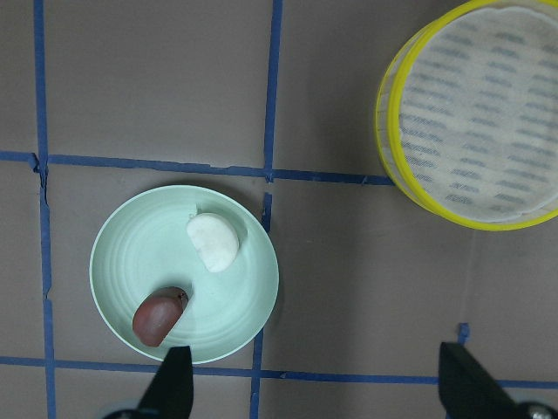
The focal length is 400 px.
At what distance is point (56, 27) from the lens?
409 millimetres

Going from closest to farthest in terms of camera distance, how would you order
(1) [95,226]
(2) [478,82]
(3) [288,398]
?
1. (2) [478,82]
2. (1) [95,226]
3. (3) [288,398]

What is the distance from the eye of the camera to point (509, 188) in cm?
42.3

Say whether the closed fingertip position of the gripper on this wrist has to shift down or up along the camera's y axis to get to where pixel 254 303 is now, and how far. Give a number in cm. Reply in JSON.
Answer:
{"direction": "down", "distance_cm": 4.6}

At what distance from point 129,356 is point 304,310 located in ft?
0.696

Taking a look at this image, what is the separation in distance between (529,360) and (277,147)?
39.7cm

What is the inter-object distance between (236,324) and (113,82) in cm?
29.2

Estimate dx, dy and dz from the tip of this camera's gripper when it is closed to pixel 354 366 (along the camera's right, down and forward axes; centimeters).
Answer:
(7.5, 12.8, 32.3)

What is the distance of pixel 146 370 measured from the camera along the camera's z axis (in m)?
0.477

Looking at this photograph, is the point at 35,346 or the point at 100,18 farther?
the point at 35,346

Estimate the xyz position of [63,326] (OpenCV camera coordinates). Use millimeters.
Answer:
(-251, 133, 464)

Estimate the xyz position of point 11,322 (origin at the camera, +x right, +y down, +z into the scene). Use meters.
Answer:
(-0.309, 0.127, 0.461)

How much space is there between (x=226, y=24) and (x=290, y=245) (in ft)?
0.799

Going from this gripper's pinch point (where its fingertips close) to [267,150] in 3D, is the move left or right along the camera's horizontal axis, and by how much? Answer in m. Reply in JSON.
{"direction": "left", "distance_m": 0.028}

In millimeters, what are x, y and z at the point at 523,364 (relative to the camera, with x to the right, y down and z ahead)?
(294, 186, 489)

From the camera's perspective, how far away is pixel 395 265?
46.3cm

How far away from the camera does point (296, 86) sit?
0.426 meters

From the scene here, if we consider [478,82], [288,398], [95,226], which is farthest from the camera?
[288,398]

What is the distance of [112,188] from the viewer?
439 millimetres

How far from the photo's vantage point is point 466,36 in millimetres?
398

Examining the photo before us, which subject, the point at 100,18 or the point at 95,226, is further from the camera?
the point at 95,226

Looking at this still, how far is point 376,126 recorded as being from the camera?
1.382ft

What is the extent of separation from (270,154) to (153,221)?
0.482ft

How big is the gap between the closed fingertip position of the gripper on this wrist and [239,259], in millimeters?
298

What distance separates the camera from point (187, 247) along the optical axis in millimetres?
449

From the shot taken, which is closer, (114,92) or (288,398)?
(114,92)

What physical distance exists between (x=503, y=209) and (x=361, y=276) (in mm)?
166
